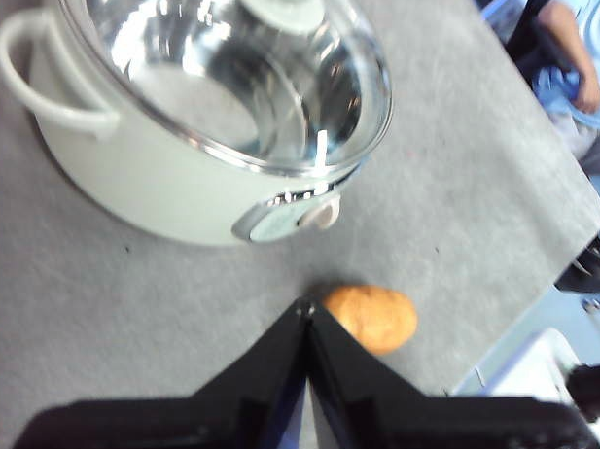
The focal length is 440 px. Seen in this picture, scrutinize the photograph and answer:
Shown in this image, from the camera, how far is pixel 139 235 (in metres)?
0.344

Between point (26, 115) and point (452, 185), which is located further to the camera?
point (452, 185)

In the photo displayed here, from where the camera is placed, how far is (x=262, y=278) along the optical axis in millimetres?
386

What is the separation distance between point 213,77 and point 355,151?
0.199 m

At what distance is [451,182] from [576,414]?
576 mm

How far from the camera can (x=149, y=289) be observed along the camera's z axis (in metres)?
0.332

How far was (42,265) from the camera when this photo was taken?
0.301 metres

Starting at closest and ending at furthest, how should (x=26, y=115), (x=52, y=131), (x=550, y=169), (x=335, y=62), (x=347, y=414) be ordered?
(x=347, y=414)
(x=52, y=131)
(x=26, y=115)
(x=335, y=62)
(x=550, y=169)

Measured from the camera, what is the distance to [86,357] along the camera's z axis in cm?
29.3

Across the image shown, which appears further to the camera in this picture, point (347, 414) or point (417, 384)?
point (417, 384)

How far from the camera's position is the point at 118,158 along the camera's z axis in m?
0.265

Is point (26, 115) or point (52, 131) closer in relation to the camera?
point (52, 131)

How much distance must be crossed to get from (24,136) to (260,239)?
7.47 inches

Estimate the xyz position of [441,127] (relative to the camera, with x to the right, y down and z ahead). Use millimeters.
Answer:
(205, -141, 641)

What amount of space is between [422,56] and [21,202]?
0.601m

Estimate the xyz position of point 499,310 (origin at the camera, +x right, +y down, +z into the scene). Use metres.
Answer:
(0.245, 0.106, 0.542)

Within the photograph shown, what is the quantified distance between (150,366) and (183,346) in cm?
2.7

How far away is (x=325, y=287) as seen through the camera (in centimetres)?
41.8

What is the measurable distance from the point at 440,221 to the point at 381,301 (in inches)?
8.02

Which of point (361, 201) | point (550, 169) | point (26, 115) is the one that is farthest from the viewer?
point (550, 169)

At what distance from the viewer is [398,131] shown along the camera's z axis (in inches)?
22.93

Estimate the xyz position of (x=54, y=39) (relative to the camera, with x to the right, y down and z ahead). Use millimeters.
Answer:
(-132, -100, 241)

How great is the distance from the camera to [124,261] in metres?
0.330
